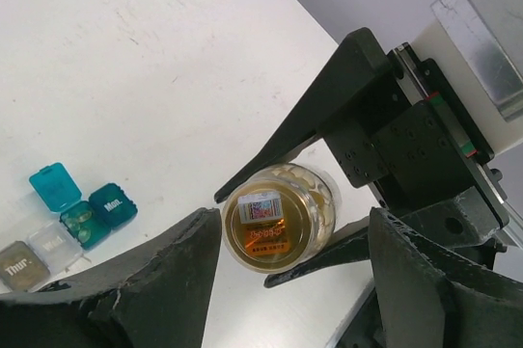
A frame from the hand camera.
[request] How far laterally do the gripper fingers have to travel to be aligned with the teal container located at [85, 220]?
A: right 18.7cm
B: left 18.7cm
[reply] B
[request] How far should you strafe to line up with the grey container located at [17, 265]?
A: right 22.1cm
B: left 22.1cm
[reply] B
[request] How far does the grey container located at [17, 265] lie from the point of view of this shot?
A: 30.0cm
B: 57.0cm
[reply] A
[request] How far away does the teal container located at [85, 220] sit from the point where this was shot?
A: 33.6cm
B: 65.8cm
[reply] A
